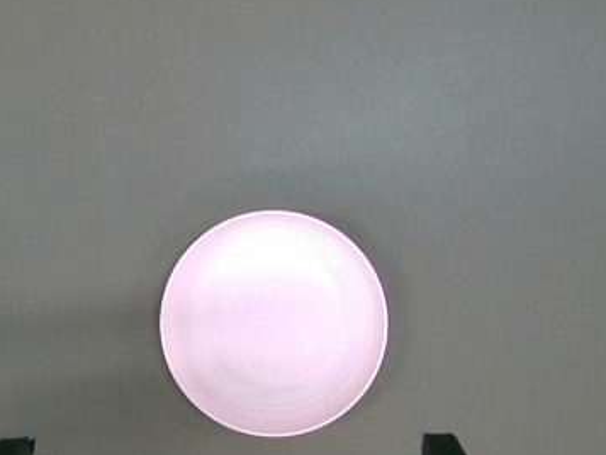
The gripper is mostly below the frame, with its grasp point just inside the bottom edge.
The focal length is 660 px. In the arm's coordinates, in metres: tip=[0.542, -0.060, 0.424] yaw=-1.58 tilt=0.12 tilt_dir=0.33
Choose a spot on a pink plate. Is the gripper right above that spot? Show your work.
Pink plate: pixel (274, 323)
Spot straight below the gripper: (274, 272)
Offset right in the image ≈ -0.002 m
Offset up in the image ≈ -0.046 m
Image right, in the arm's axes = (cos(yaw), sin(yaw)) = (cos(-1.58), sin(-1.58)) = (-0.009, -1.000)
Image up, in the arm's axes = (-sin(yaw), cos(yaw)) = (1.000, -0.009)
Move = offset right · image right + offset up · image up = -0.002 · (-0.009, -1.000) + (-0.046) · (1.000, -0.009) = (-0.046, 0.002) m
New position = tip + move = (0.542, -0.060) + (-0.046, 0.002) = (0.496, -0.058) m
Distance to move = √((-0.046)² + 0.002²) = 0.046 m
Lined up (within 0.02 m)? 0.046 ≥ 0.02, so no
